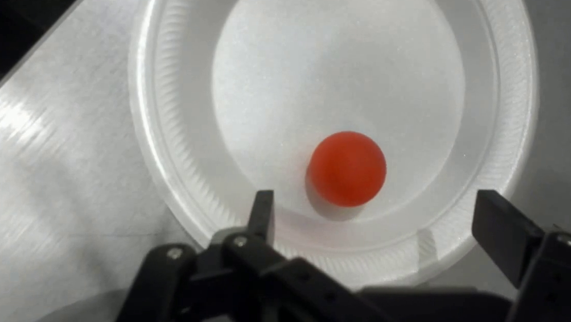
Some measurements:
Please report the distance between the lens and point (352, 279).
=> roughly 20.3 cm
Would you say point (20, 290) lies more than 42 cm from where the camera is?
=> no
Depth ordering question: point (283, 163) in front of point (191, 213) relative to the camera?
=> no
